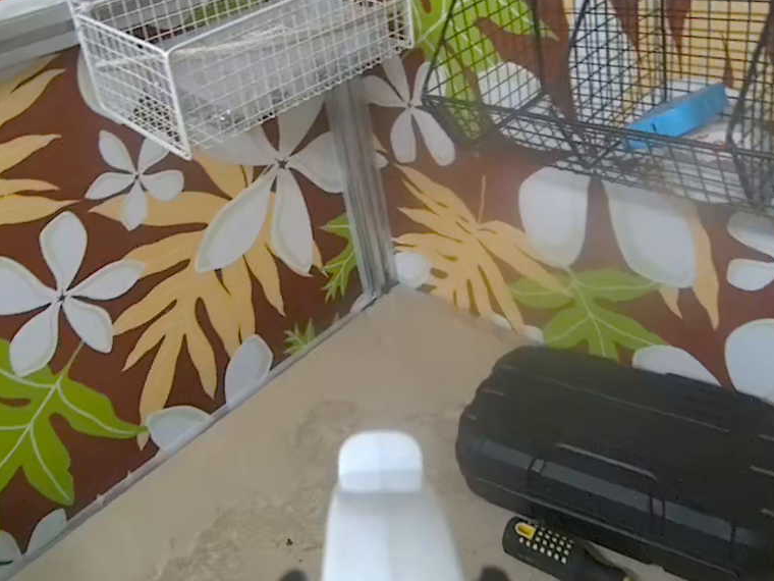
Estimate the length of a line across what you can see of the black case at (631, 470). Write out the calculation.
Physical span: about 14.1 cm
Edge pixels: (602, 547), (668, 375)
Span in the image = sqrt((668 - 602)^2 + (547 - 375)^2) = 184 px
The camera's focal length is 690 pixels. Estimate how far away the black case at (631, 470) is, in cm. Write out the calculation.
Distance = focal length * physical span / span in the image = 690 * 14.1 / 184 = 52.9 cm
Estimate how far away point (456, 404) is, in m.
0.70
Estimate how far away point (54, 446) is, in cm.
67.7
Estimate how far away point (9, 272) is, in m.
0.61
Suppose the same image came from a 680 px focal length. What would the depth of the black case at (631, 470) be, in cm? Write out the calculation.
Distance = focal length * physical span / span in the image = 680 * 14.1 / 184 = 52.1 cm
